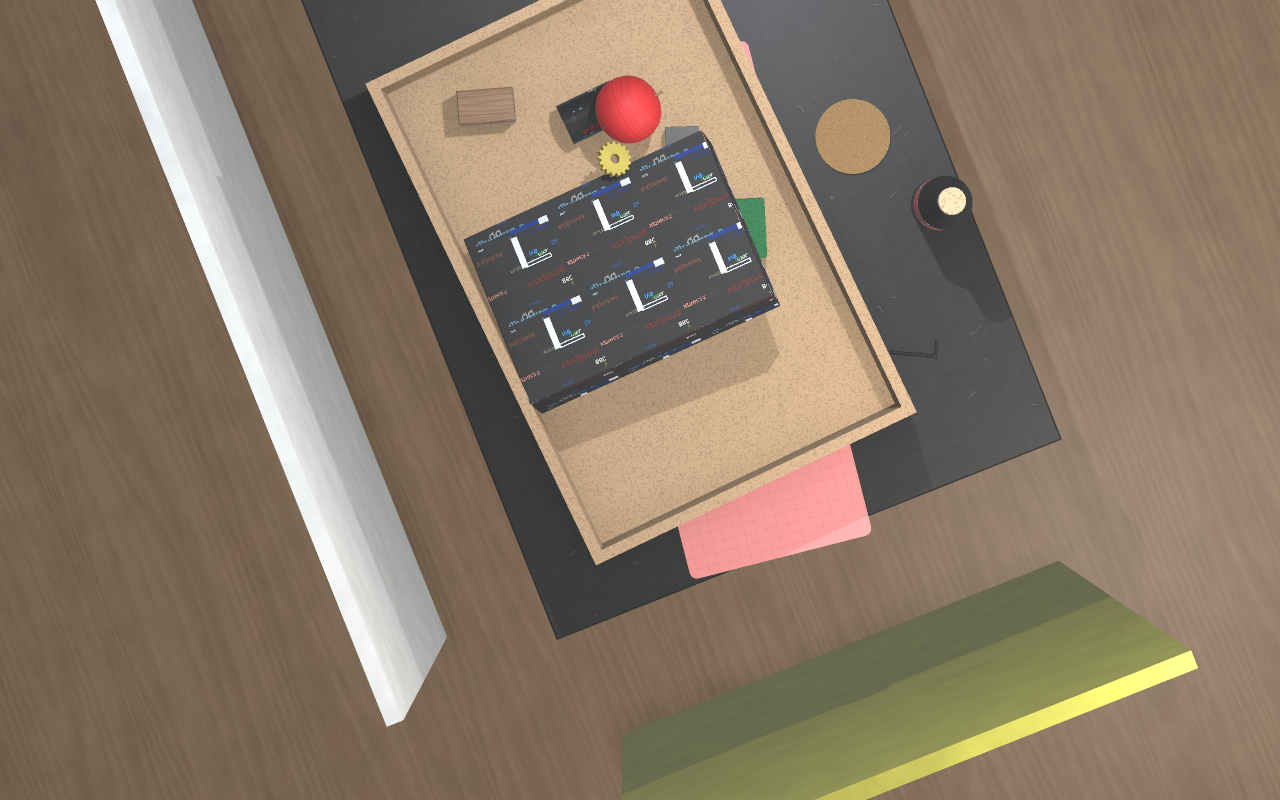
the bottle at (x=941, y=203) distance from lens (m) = 4.47
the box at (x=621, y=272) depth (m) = 4.59
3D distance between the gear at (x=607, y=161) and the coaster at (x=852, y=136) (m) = 0.30
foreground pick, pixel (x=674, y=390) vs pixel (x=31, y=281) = pixel (x=674, y=390)
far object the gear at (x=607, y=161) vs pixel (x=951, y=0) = pixel (x=951, y=0)
